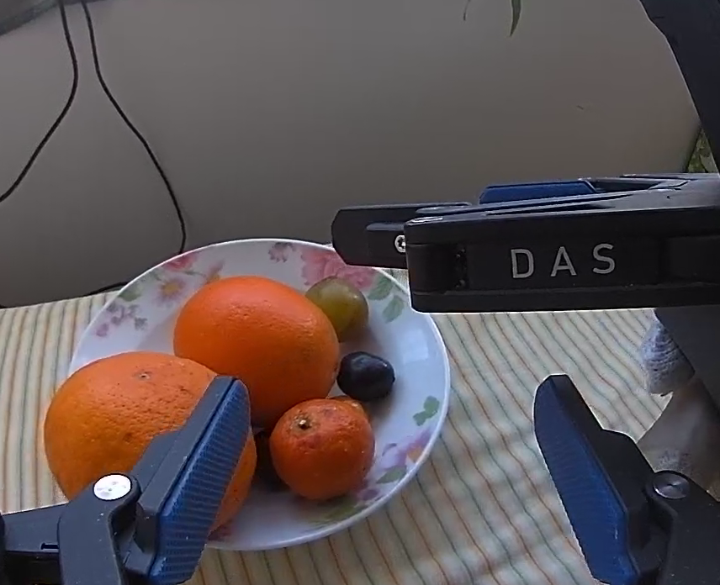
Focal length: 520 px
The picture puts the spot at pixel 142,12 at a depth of 0.348 m.
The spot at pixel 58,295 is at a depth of 0.482 m.
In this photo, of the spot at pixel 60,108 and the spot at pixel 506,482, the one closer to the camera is the spot at pixel 506,482.
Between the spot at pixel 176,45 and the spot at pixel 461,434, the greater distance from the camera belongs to the spot at pixel 176,45.
